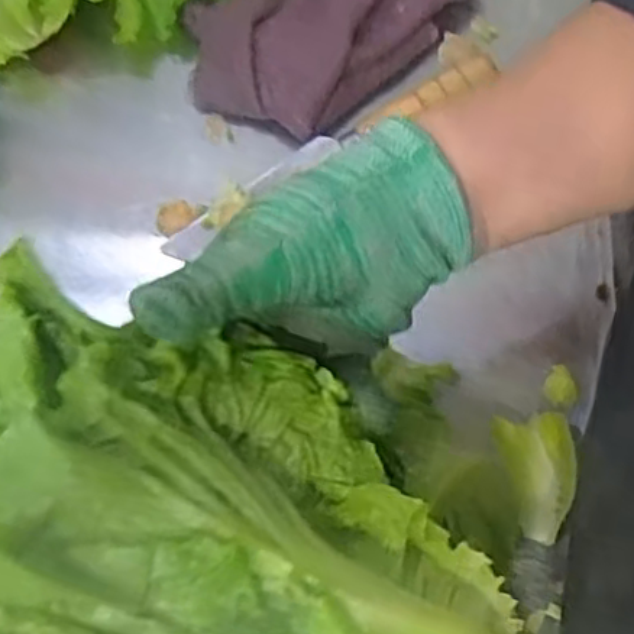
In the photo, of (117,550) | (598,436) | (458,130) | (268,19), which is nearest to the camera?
(117,550)

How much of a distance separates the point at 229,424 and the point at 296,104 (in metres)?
0.263

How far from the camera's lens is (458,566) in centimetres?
28.8

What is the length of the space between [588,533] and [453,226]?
0.117 m

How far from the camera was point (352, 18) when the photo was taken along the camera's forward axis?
510 millimetres

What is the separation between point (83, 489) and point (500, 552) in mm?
249

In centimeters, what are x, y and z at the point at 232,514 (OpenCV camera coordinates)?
(-2.3, 5.6, 26.1)

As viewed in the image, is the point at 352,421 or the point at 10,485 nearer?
the point at 10,485

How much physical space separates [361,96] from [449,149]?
0.649ft

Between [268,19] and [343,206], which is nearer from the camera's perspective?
[343,206]

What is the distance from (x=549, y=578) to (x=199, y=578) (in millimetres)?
240

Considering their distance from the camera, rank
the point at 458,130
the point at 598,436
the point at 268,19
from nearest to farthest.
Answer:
the point at 598,436
the point at 458,130
the point at 268,19

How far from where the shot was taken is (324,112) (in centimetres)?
51.2

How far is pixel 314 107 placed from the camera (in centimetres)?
51.0

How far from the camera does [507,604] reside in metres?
0.282

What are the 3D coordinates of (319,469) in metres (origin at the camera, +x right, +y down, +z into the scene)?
(0.001, 0.050, 0.295)

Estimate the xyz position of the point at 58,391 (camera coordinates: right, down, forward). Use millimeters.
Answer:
(-77, 22, 284)

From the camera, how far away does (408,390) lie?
46.3 centimetres

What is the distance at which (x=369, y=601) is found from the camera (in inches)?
10.05

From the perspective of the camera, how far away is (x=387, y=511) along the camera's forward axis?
0.284 metres

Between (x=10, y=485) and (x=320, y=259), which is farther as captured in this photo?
(x=320, y=259)

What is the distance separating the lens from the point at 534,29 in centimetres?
52.9

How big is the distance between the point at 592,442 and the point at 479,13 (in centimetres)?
33.7
